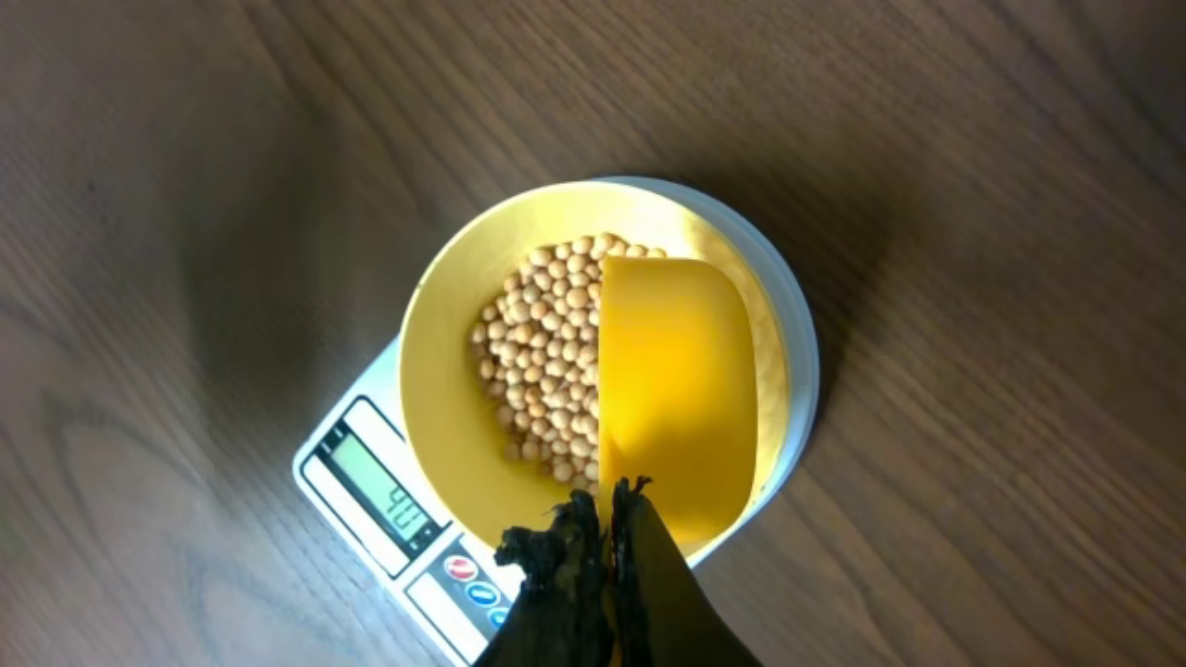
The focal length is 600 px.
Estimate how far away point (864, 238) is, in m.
0.238
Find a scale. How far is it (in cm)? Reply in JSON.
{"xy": [364, 484], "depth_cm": 26.5}
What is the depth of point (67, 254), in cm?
31.0
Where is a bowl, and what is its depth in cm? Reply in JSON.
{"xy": [495, 493], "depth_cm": 20.1}
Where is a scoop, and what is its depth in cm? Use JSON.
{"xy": [677, 341], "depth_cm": 11.7}
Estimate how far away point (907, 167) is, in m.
0.233
